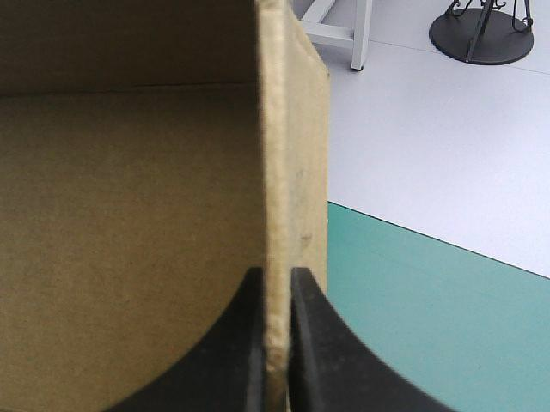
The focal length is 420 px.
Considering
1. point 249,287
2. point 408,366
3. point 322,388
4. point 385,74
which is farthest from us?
point 385,74

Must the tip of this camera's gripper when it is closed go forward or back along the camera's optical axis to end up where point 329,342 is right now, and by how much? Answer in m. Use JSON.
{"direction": "back", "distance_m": 0.041}

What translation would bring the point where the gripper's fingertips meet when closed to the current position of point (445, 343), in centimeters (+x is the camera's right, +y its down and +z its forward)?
(19.0, 14.4, 35.5)

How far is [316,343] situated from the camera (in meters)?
0.080

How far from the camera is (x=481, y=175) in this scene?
1.608m

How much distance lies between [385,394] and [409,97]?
1991 mm

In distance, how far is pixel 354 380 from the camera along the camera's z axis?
0.224 ft

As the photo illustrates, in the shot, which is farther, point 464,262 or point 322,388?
point 464,262

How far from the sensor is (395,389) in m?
0.066

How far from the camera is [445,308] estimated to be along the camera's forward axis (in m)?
0.502

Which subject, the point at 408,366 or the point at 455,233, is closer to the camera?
the point at 408,366

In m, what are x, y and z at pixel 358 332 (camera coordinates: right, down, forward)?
(0.098, 0.169, 0.493)

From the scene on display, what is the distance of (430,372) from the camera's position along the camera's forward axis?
1.509 ft

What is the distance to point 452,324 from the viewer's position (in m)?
0.490

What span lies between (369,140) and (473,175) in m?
0.426

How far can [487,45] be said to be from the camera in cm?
204.5

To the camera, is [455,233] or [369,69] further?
[369,69]

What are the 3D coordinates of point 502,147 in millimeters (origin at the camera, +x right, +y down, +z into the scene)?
(895, -153, 1682)

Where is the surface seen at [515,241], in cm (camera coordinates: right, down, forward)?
(80.1, 18.5, 142.5)

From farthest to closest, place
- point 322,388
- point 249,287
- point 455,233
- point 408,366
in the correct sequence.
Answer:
point 455,233 > point 408,366 > point 249,287 > point 322,388

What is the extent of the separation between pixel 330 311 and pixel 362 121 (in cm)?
183.8

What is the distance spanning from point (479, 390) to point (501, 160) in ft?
4.600

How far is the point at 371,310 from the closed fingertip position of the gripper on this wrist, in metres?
0.418

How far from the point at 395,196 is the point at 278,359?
1579 millimetres

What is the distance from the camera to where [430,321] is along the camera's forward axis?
0.494 m

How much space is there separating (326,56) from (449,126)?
2.379 ft

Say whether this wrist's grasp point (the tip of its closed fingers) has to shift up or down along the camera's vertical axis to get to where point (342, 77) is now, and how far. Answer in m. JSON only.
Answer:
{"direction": "up", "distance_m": 0.556}
